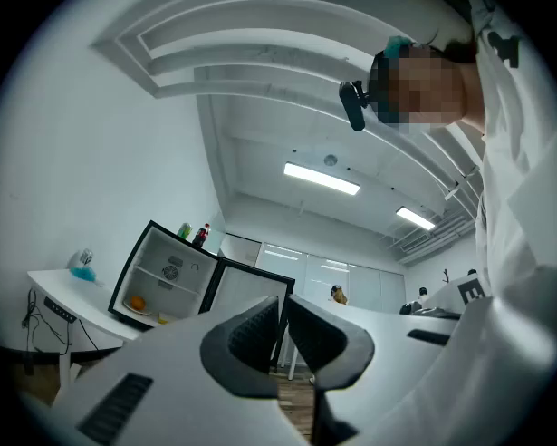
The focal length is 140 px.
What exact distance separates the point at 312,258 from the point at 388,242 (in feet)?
8.148

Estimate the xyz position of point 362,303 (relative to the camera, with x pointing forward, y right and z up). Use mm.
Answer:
(2683, 2030, -1929)

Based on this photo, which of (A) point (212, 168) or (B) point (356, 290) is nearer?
(A) point (212, 168)

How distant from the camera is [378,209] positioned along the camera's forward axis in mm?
2727

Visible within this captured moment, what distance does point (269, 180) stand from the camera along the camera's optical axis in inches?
112.07

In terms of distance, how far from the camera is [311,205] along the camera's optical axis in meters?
3.154

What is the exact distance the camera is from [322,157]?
208.3 centimetres

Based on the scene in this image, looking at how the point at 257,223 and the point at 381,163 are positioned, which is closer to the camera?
the point at 381,163

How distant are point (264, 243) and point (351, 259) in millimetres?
2149

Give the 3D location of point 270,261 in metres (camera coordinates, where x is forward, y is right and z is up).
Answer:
(2.930, -0.180, -0.850)

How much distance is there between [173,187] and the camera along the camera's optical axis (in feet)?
3.987

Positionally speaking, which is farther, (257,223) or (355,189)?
(257,223)

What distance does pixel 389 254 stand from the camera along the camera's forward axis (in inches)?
127.02

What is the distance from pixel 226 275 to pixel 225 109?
7.662 ft

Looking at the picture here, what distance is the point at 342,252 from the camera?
3098 mm

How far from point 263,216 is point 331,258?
191.0cm

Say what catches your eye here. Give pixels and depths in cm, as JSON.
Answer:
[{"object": "bottles", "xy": [202, 235], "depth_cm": 70.7}]

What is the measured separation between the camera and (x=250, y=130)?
1.908 metres
